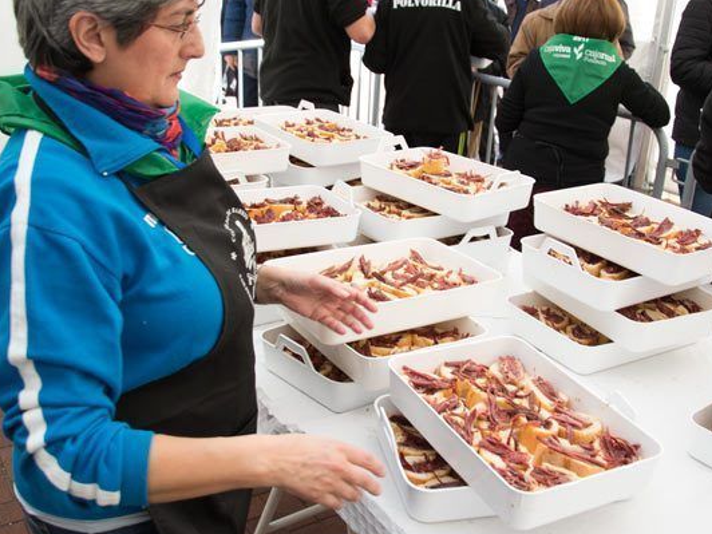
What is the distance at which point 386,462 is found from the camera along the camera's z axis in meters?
1.58

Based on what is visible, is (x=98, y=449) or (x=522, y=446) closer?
(x=98, y=449)

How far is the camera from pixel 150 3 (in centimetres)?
117

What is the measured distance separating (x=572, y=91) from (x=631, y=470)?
2.45 metres

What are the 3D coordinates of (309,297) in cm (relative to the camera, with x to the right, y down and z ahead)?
(-10, 7, 172)

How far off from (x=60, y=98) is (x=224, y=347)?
0.47m

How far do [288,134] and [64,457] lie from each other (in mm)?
2099

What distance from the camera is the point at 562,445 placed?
55.3 inches

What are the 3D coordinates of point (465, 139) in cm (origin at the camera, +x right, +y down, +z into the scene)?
(67, -78, 467)

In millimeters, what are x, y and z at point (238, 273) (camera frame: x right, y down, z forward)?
(-207, 12, 1376)

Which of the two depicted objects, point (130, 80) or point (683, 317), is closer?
point (130, 80)

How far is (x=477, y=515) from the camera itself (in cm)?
143

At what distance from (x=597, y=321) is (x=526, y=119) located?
191cm

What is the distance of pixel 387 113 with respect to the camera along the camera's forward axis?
4412 millimetres

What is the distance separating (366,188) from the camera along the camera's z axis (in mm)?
2685

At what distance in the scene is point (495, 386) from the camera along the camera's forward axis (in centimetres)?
159

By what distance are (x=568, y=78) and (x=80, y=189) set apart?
2749 millimetres

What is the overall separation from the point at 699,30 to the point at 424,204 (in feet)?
7.86

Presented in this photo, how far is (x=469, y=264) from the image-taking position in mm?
2032

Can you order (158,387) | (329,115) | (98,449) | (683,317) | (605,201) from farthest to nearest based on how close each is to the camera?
(329,115)
(605,201)
(683,317)
(158,387)
(98,449)

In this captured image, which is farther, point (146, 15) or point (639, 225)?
point (639, 225)

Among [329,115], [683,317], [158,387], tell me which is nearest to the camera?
[158,387]

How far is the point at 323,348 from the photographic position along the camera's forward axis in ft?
6.03
